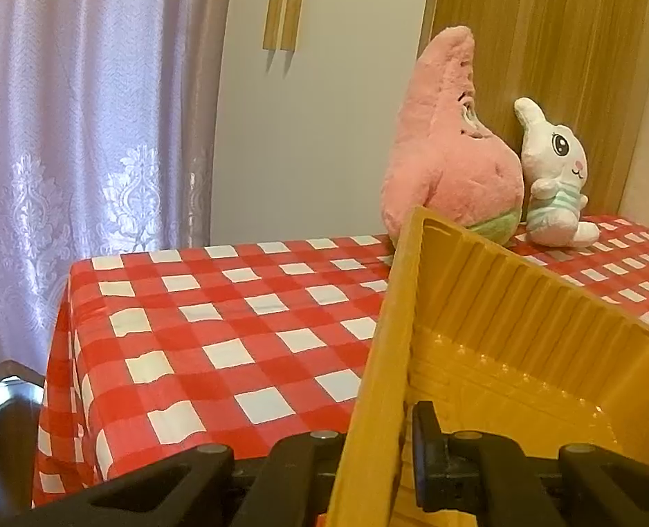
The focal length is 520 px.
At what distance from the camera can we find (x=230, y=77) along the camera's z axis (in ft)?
3.678

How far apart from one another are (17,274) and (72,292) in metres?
0.998

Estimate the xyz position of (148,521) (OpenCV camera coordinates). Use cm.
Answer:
(-2.8, 3.8, 6.8)

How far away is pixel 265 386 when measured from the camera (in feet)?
1.011

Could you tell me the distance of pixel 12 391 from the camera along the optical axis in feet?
4.274

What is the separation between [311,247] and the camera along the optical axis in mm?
534

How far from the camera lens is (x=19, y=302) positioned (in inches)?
47.74

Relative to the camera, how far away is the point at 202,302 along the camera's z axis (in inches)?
15.63

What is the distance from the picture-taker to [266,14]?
92.5 centimetres

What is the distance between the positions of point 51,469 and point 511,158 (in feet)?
1.917

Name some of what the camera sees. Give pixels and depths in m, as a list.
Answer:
- white rabbit plush (551,179): 0.581 m
- yellow plastic tray (523,345): 0.311 m
- red-and-white checked tablecloth (205,345): 0.341 m
- pink starfish plush (447,151): 0.472 m

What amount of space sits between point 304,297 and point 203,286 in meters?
0.085

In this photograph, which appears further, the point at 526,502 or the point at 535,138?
the point at 535,138

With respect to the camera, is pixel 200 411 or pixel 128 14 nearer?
pixel 200 411

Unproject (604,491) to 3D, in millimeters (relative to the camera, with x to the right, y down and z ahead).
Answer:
(43, 36, 67)

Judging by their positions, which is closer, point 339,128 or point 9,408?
point 339,128

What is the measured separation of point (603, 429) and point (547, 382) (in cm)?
5.1

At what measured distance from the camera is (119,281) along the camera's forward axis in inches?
16.12
